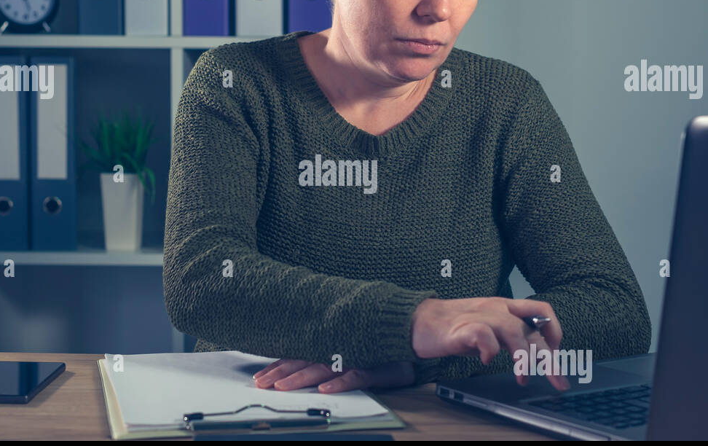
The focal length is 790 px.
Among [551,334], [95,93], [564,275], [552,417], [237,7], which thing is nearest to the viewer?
[552,417]

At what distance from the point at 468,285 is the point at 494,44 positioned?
3.69 ft

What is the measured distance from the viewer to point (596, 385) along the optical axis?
76cm

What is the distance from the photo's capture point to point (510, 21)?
2087 millimetres

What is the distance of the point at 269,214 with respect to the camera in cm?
113

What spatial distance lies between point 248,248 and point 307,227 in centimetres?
19

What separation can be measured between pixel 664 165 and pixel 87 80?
1.53 metres

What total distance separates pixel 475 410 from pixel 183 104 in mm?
614

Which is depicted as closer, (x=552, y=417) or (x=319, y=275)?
(x=552, y=417)

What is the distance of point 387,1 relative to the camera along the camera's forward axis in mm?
1014

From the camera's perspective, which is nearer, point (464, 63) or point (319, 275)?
point (319, 275)

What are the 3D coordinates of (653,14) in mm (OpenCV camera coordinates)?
(774, -540, 2051)

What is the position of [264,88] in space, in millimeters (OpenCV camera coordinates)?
(-133, -198, 1160)

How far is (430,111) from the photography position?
120cm

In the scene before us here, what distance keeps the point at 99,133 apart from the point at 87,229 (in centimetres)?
37

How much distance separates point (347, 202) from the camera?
3.73 ft

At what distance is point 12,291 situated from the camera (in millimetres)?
2058

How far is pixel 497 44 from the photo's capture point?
6.87 feet

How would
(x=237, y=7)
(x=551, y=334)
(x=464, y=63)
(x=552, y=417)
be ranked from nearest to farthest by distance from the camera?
(x=552, y=417)
(x=551, y=334)
(x=464, y=63)
(x=237, y=7)

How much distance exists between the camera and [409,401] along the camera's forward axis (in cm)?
78

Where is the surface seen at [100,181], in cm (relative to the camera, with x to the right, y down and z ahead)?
(-65, -11, 203)

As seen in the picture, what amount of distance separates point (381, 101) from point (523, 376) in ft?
1.86

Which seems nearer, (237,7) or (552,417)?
(552,417)
